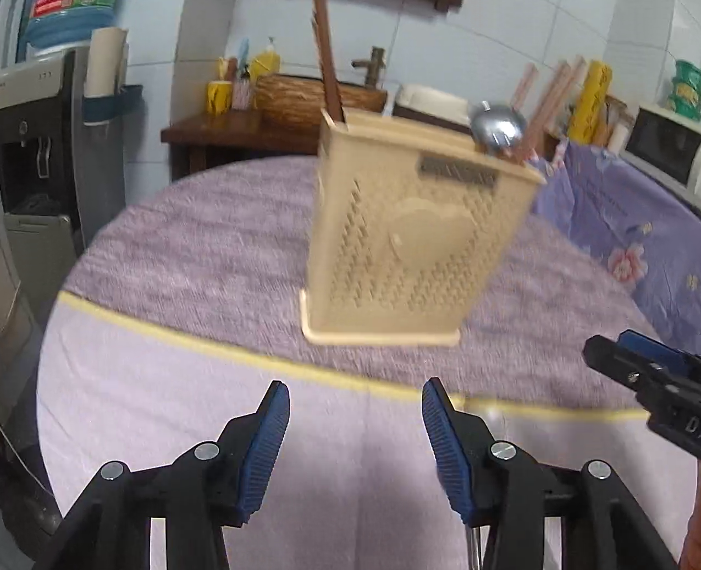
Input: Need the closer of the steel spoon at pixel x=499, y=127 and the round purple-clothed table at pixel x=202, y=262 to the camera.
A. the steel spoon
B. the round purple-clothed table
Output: A.
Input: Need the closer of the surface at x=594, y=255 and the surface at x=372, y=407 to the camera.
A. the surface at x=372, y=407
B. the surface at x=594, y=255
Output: A.
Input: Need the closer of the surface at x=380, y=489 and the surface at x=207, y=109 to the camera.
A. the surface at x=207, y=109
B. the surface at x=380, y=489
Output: B.
